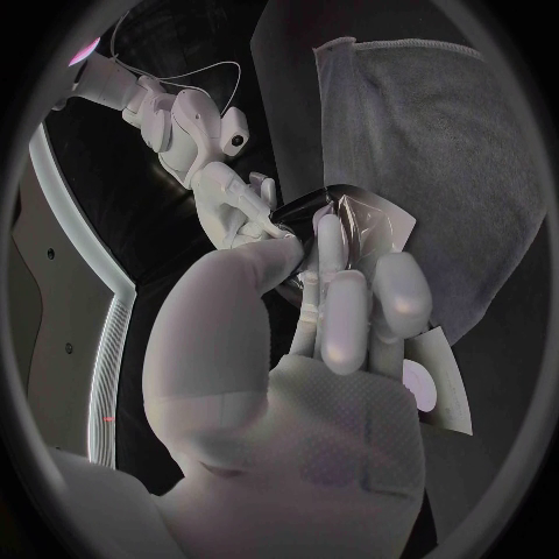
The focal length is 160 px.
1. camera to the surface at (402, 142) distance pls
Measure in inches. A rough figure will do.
Looks like 4 inches.
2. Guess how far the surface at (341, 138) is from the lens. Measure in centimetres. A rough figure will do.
Around 18 centimetres.
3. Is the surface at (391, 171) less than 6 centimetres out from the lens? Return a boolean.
False
